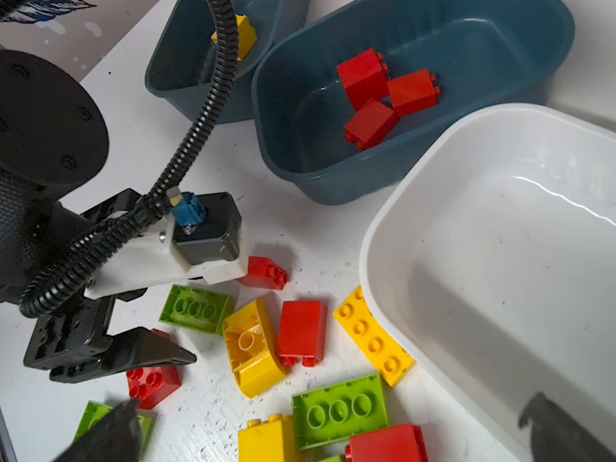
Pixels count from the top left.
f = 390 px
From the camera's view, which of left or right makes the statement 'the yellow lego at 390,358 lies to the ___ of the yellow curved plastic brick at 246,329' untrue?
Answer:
left
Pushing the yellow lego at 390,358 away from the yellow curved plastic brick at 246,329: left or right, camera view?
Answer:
right
